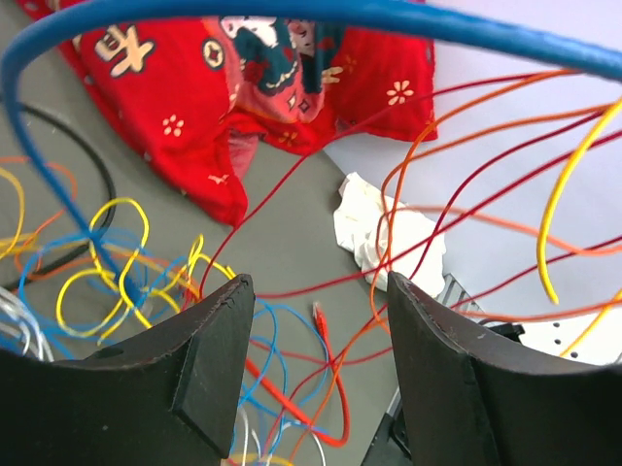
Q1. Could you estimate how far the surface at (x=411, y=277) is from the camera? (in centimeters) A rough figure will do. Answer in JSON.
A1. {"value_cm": 57}

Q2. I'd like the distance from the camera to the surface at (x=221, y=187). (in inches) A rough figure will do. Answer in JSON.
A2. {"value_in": 18}

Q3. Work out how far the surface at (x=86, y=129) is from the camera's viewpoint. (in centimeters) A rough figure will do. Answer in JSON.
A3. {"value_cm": 43}

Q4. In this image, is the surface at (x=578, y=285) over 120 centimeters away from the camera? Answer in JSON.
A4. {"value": false}

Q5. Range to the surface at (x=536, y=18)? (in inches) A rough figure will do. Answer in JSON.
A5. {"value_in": 23}

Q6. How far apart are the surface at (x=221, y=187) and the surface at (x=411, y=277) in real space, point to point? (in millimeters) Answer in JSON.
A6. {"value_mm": 307}

